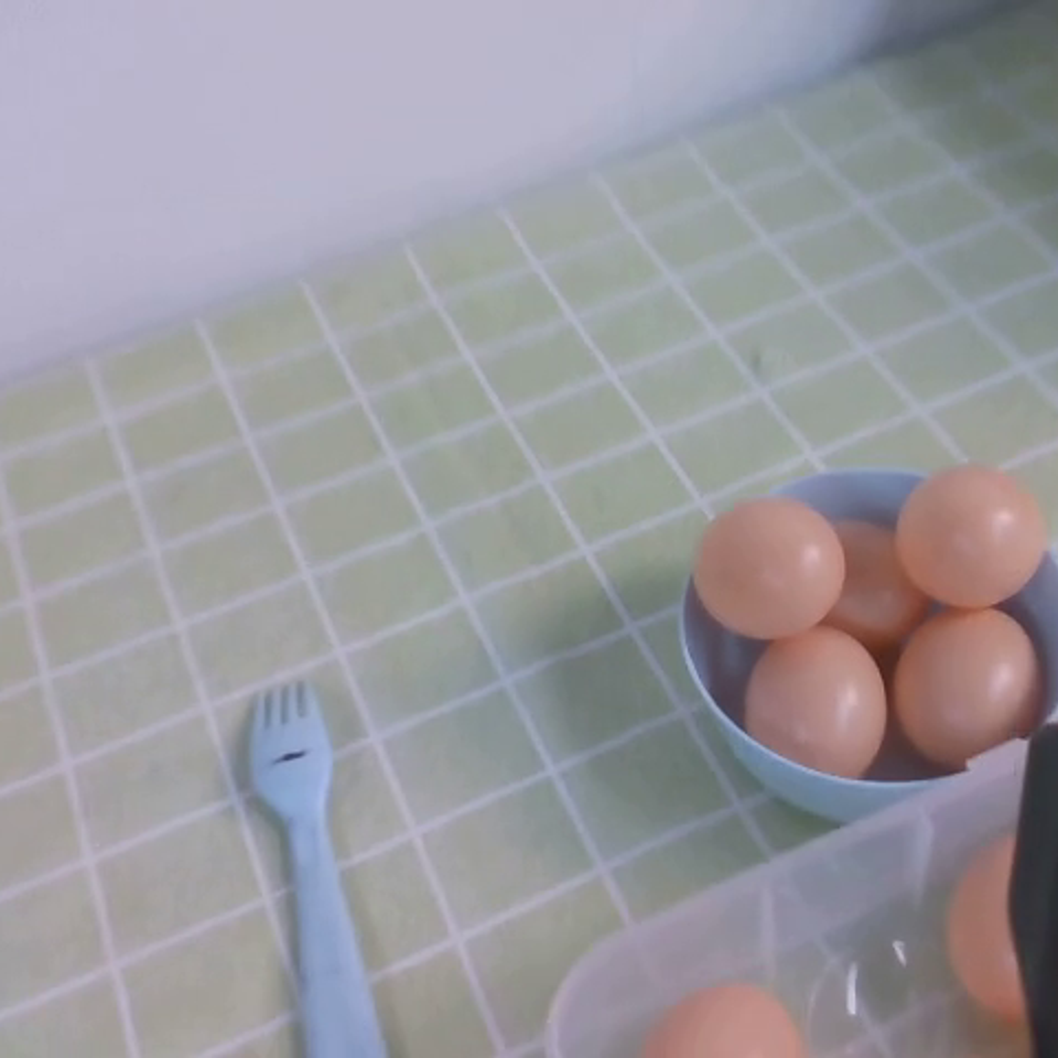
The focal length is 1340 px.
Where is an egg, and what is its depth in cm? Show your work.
Pixel: (973, 538)
Edge pixels: (898, 536), (1045, 536)
Span in the image = 1045 - 898 = 147 px
Real span ≈ 4.4 cm
Distance = focal length * real span / span in the image = 1340 * 4.4 / 147 = 40.1 cm
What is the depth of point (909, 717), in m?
0.421
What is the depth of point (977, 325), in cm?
58.3
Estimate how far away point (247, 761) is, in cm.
47.4
